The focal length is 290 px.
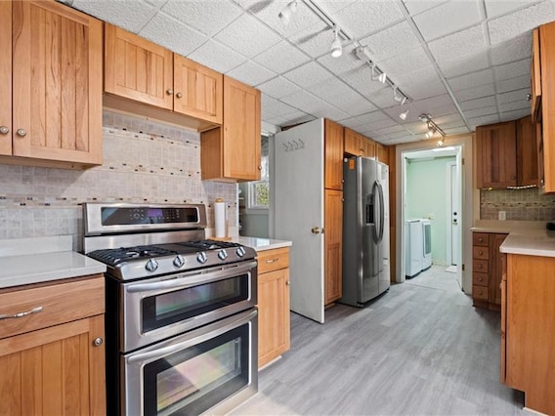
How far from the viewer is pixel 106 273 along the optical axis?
55.8 inches

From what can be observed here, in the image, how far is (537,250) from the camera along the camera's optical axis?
1671 millimetres

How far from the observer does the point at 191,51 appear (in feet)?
6.51

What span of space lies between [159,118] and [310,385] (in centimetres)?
218

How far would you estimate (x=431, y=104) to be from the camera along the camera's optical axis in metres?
2.99

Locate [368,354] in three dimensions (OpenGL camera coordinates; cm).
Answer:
(76, -122, -240)

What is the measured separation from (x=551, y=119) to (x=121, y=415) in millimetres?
2835

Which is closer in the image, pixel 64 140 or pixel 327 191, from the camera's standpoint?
pixel 64 140

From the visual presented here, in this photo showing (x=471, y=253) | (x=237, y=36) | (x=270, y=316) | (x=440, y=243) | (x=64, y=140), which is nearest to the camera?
(x=64, y=140)

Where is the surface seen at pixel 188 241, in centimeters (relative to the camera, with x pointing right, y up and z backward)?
(-67, -25, -218)

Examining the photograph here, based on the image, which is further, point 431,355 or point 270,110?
point 270,110

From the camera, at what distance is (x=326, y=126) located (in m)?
3.37

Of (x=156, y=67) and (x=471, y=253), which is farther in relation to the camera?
(x=471, y=253)

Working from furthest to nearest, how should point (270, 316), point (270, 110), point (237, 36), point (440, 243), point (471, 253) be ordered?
point (440, 243)
point (471, 253)
point (270, 110)
point (270, 316)
point (237, 36)

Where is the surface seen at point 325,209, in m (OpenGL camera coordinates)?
(0.56, -0.02, -3.34)

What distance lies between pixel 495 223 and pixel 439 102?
207 centimetres

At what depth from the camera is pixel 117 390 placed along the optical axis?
1371 mm

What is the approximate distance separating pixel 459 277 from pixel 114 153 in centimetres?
494

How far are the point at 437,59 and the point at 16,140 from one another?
8.52 ft

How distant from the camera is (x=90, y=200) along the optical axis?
188 cm

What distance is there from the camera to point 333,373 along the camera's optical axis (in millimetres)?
2140

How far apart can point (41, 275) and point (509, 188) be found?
483 cm

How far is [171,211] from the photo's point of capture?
2.14 metres
